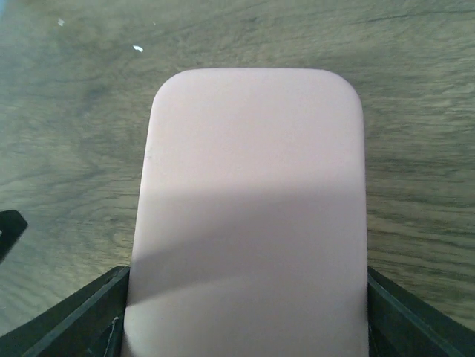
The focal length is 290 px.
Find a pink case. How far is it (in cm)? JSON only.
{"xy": [248, 267], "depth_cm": 8.1}
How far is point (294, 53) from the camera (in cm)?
19.4
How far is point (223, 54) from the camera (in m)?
0.224
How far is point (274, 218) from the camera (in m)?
0.084
